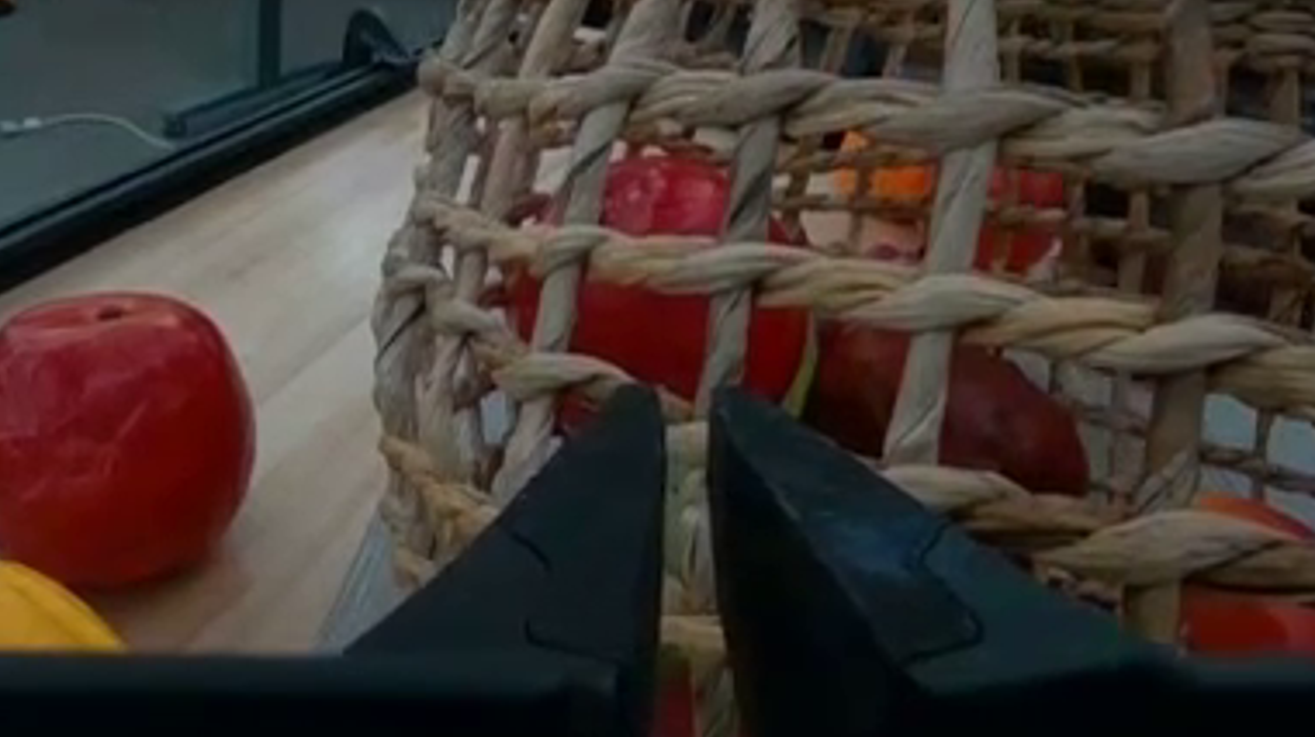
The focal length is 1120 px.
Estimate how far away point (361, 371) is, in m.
0.451
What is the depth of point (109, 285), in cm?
47.7
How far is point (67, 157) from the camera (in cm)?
244.1
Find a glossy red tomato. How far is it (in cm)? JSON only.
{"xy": [102, 430], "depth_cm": 29.6}
